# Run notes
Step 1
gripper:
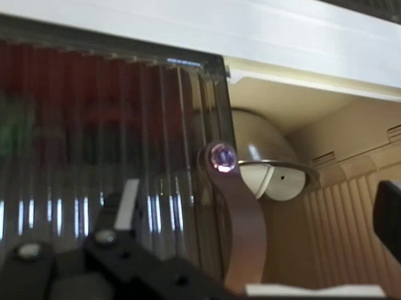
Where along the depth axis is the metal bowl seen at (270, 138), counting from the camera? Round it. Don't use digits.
Forty-two centimetres.
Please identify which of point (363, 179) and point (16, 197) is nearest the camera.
Point (16, 197).
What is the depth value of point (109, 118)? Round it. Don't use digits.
Twenty-one centimetres.
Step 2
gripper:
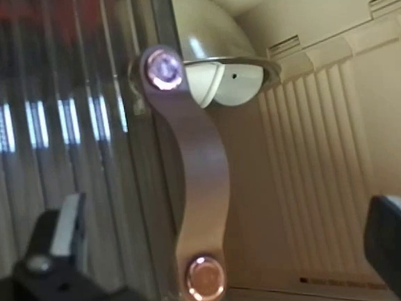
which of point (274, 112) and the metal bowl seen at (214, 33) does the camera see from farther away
Point (274, 112).
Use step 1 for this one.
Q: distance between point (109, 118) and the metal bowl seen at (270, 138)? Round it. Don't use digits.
Twenty-four centimetres.
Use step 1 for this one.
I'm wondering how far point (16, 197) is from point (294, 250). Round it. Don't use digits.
Forty-two centimetres.
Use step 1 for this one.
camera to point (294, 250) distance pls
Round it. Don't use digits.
Fifty-three centimetres.
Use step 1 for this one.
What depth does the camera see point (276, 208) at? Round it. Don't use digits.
Fifty-seven centimetres.
